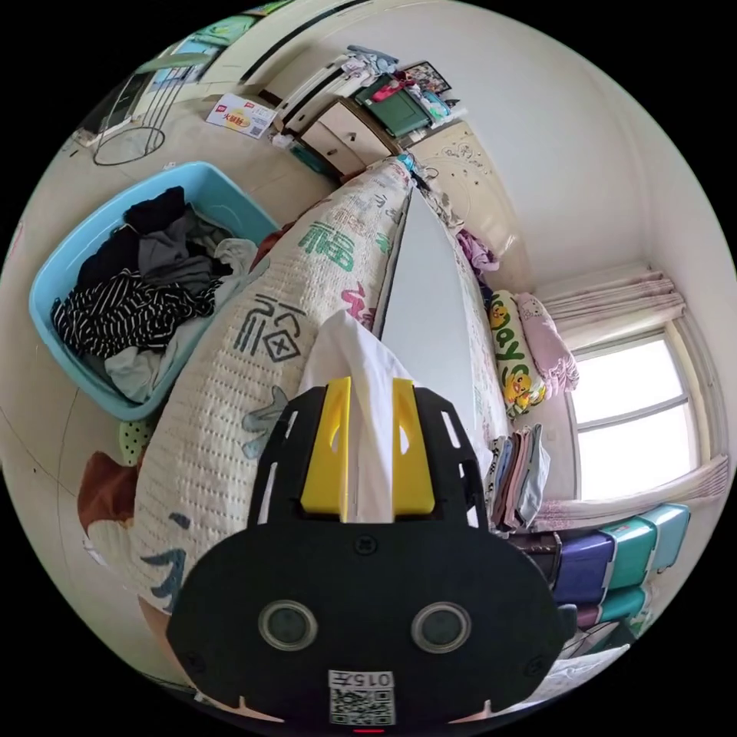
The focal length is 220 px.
straight-line distance the spot at pixel 433,378 to the spot at pixel 494,342 (cm) = 133.0
which farther the spot at pixel 433,378 or the spot at pixel 226,522 = spot at pixel 433,378
depth reading for the spot at pixel 428,437 (cm) = 8.4
3D distance between the spot at pixel 366,232 and the spot at pixel 226,522 (cm) = 47.7
the spot at pixel 366,232 camera range (cm) = 37.4
the spot at pixel 218,249 camera depth (cm) = 42.4
